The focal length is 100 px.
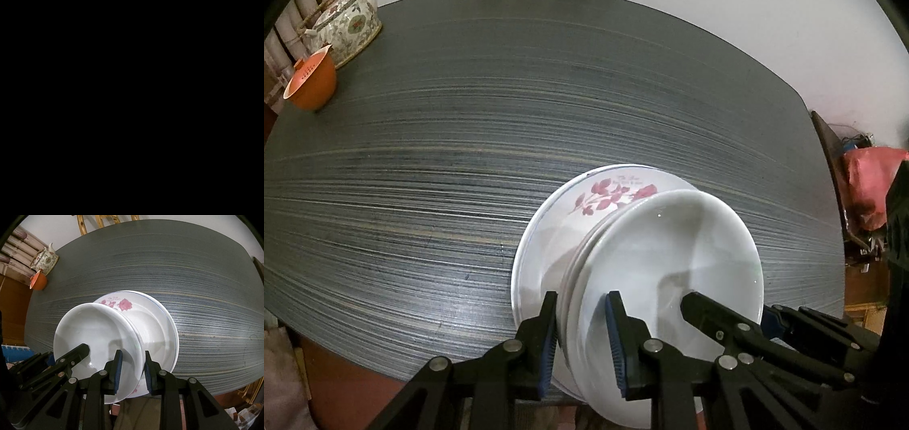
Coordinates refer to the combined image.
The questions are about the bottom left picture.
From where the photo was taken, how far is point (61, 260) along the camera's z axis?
12.17 inches

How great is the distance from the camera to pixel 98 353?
0.13 metres

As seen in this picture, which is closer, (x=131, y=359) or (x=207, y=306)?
(x=131, y=359)

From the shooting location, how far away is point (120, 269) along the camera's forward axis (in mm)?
212

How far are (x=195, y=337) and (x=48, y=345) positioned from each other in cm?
40.0

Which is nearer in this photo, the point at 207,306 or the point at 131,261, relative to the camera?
the point at 207,306

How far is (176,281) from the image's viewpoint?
17.7cm

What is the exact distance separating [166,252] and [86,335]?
24.9cm

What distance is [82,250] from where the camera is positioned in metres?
0.27

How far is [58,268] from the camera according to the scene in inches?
11.72

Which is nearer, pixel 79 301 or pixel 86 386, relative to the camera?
pixel 86 386

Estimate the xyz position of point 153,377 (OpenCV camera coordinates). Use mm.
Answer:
(18, 41, 73)

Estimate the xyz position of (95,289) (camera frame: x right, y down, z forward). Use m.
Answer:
(-0.085, -0.085, 0.220)

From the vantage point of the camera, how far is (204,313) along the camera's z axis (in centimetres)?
15.7

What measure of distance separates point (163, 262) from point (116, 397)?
25.9 cm

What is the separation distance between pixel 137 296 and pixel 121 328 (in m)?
0.07

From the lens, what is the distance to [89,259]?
248 millimetres
